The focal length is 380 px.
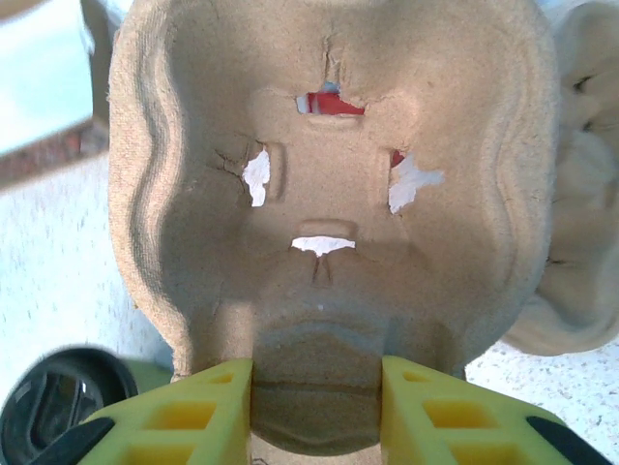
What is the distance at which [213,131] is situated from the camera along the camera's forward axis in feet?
0.35

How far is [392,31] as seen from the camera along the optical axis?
101 mm

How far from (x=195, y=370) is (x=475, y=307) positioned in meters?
0.07

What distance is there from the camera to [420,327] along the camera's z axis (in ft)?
0.30

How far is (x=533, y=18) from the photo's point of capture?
0.09 meters

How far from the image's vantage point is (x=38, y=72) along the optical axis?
44.1 cm

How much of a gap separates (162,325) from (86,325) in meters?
0.34

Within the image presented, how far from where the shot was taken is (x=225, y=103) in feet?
0.36

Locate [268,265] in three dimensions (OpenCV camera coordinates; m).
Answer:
(-0.013, 0.009, 0.114)

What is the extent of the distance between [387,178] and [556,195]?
168 mm

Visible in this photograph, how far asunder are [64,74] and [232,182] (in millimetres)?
452

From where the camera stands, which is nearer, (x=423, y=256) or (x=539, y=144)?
(x=539, y=144)

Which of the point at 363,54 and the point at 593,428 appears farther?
the point at 593,428

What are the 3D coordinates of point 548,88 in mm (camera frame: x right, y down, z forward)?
(54, -34, 86)

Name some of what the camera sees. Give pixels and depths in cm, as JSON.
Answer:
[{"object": "cardboard cup carrier", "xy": [329, 184], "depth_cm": 13.0}]

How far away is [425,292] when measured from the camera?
0.10 metres

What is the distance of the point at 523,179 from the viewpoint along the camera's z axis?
8.7cm
